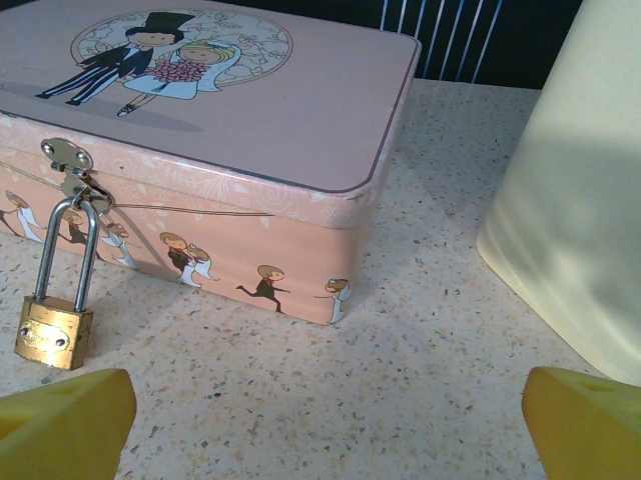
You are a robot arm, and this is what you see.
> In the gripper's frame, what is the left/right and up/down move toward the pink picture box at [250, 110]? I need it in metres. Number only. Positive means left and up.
[0.033, 0.049]
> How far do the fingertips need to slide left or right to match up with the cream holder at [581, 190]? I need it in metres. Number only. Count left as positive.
-0.113
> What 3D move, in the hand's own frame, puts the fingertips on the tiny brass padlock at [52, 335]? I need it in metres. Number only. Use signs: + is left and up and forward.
[0.117, -0.036, 0.063]
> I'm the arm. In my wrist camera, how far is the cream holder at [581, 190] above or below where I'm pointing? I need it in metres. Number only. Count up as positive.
0.018
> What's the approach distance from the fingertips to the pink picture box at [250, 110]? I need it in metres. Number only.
0.112
